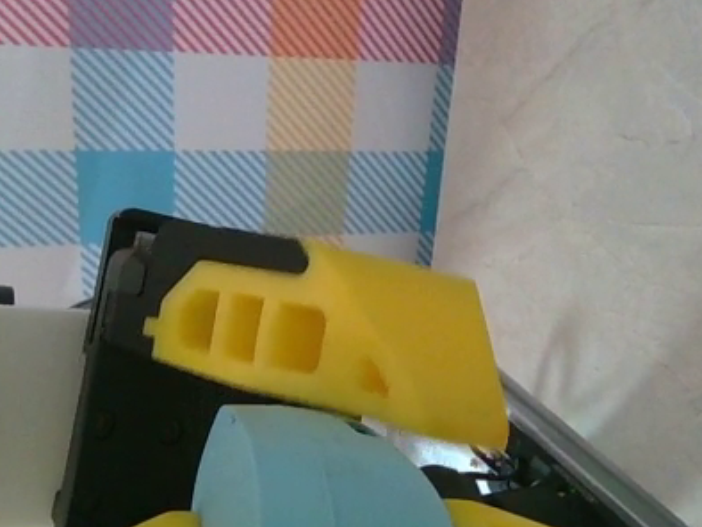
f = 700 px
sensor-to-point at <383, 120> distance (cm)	70.9
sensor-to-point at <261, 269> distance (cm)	11.6
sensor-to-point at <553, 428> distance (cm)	53.9
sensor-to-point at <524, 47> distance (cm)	55.5
